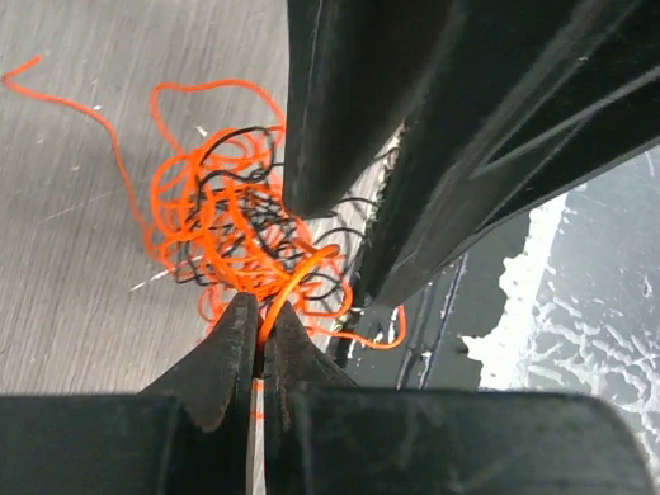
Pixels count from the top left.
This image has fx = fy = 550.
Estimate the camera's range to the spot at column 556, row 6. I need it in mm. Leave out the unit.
67

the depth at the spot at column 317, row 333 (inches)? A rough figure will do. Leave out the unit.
14

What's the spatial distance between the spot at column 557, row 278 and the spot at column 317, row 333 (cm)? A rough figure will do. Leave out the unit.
18

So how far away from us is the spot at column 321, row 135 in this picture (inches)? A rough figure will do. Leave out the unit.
4

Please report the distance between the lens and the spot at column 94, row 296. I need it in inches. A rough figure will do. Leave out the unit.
12

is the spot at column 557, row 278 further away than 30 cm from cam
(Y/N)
Y.

